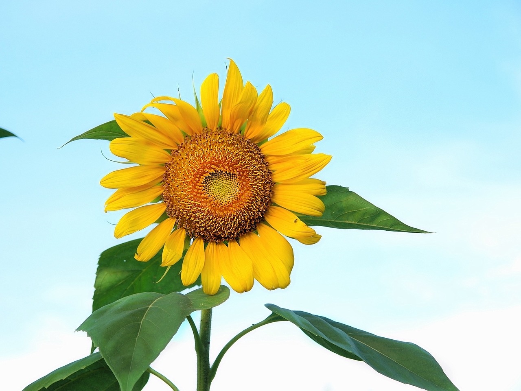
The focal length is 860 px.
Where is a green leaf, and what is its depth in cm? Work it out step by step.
Position in the image: (355, 213)
Endpoints: (299, 215), (429, 232)
Size in the image = sqrt((429 - 299)^2 + (232 - 215)^2) = 131 px
Real size: about 9.3 cm
Distance = focal length * real size / size in the image = 860 * 9.3 / 131 = 61.1 cm
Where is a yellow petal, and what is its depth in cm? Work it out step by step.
Position in the image: (230, 93)
Endpoints: (225, 128), (234, 62)
Size in the image = sqrt((234 - 225)^2 + (128 - 62)^2) = 67 px
Real size: about 4.7 cm
Distance = focal length * real size / size in the image = 860 * 4.7 / 67 = 60.3 cm
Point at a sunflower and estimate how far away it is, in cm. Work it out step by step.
Position in the image: (217, 184)
Endpoints: (115, 116), (313, 243)
Size in the image = sqrt((313 - 115)^2 + (243 - 116)^2) = 235 px
Real size: about 16.9 cm
Distance = focal length * real size / size in the image = 860 * 16.9 / 235 = 61.8 cm
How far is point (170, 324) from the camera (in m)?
0.526
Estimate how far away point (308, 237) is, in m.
0.602
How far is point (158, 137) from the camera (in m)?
0.611
